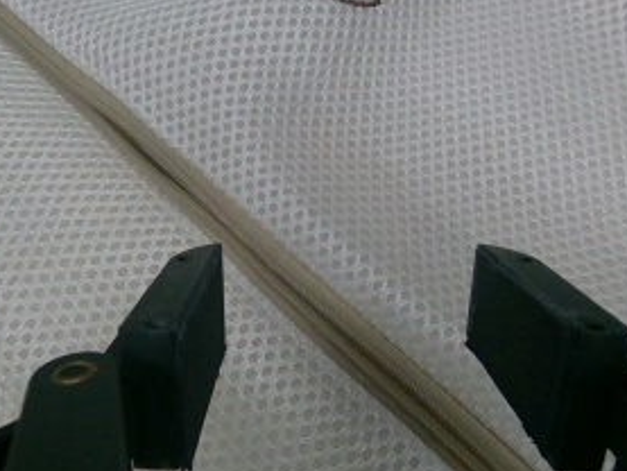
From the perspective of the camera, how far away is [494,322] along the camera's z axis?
94 mm

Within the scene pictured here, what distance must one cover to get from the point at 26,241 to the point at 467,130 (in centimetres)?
15.2

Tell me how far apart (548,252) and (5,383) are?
0.167m

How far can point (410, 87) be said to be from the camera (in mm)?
177

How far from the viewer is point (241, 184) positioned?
0.160 m

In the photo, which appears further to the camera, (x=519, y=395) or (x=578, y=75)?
(x=578, y=75)

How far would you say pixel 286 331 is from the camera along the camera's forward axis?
147 millimetres

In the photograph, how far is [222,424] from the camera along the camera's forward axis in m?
0.139

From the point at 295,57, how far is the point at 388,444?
12.9cm

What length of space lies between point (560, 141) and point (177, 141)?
131 mm

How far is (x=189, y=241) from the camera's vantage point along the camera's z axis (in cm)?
15.7

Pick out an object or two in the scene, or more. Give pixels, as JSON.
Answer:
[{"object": "mesh", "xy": [560, 123]}]

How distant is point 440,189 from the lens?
166 mm

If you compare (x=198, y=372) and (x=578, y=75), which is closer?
(x=198, y=372)

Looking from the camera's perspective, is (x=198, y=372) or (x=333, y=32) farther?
(x=333, y=32)

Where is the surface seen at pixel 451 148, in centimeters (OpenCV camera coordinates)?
(4.7, -3.0, 17.0)

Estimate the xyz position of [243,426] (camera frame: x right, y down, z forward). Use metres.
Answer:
(-0.020, 0.055, 0.139)

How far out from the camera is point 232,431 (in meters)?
0.138
